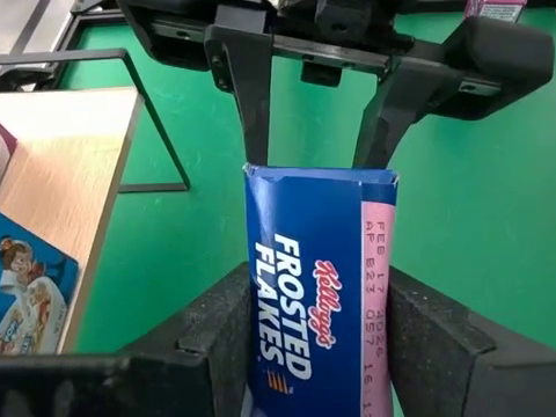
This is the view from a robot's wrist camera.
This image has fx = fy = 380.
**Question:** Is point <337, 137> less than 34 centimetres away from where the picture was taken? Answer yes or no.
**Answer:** no

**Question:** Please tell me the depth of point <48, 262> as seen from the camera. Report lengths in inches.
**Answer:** 7.6 inches

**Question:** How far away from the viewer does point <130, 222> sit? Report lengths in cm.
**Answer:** 41.0 centimetres

